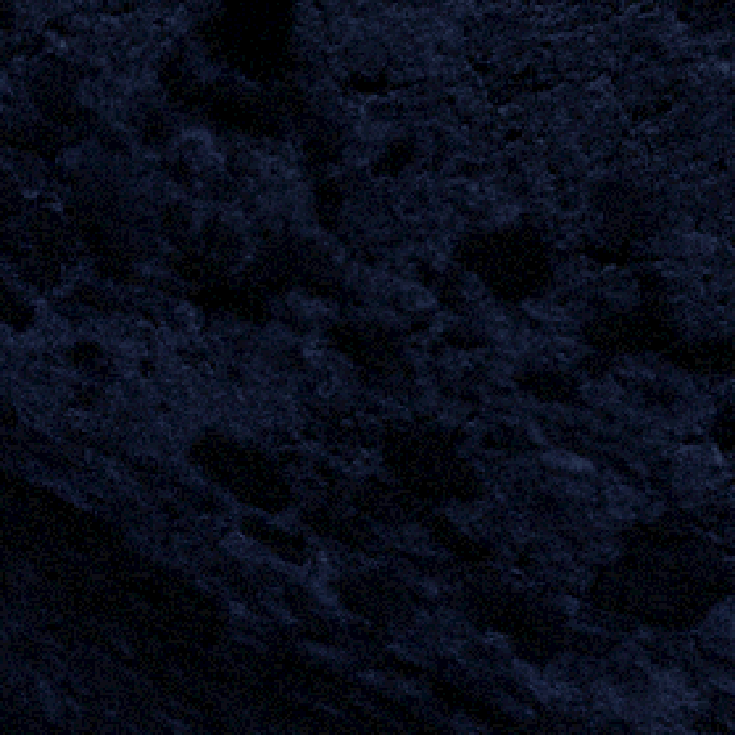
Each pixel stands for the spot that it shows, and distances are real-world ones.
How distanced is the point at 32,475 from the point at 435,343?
4.46 ft

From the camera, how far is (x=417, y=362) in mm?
1920

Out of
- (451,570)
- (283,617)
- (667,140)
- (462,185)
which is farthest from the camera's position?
(283,617)

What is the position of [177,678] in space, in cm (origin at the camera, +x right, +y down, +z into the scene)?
(-59, 97, 245)

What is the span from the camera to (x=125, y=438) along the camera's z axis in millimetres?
2288

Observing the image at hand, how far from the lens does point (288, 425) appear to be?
2080mm

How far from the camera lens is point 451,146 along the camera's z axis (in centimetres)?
179

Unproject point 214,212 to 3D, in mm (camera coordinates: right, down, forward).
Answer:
(-370, -353, 2016)

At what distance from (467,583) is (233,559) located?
25.5 inches

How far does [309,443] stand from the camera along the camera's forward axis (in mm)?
2069

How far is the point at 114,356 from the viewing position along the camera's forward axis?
223 cm

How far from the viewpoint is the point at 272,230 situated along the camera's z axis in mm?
1973

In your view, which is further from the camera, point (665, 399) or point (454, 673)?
point (454, 673)

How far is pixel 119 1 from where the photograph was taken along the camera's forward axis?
200 cm

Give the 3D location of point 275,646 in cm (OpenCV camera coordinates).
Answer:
(-26, 79, 227)

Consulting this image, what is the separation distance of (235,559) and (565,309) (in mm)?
1073

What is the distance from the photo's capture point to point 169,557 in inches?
91.9

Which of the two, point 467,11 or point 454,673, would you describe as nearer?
point 467,11

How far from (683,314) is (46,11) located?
5.24 ft

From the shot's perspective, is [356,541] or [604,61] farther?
[356,541]

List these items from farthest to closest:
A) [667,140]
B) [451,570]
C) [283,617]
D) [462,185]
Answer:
1. [283,617]
2. [451,570]
3. [462,185]
4. [667,140]

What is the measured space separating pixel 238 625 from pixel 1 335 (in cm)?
110

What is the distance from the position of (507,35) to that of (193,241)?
2.63 feet
